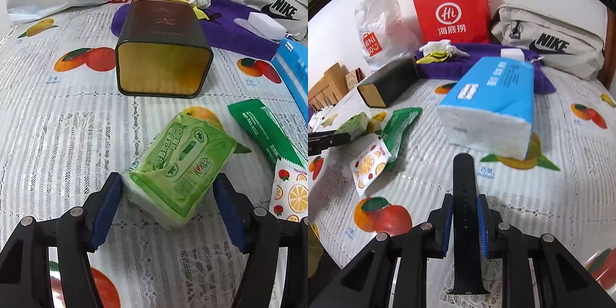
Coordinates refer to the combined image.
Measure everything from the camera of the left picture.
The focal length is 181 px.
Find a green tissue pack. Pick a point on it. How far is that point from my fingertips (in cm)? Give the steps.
Where the fingertips would meet: pixel (166, 176), depth: about 13.1 cm
Green tissue pack: pixel (182, 170), depth: about 11.0 cm
Forward = object depth - fingertip depth = 11.0 - 13.1 = -2.1 cm
Right of the fingertips: about 1.0 cm
Down from the fingertips: about -1.0 cm
Distance = sqrt(forward^2 + right^2 + down^2) = sqrt((-2.1)^2 + 1.0^2 + (-1.0)^2) = 2.5 cm
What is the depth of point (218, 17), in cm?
26.6
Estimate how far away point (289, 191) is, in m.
0.12
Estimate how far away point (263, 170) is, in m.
0.15
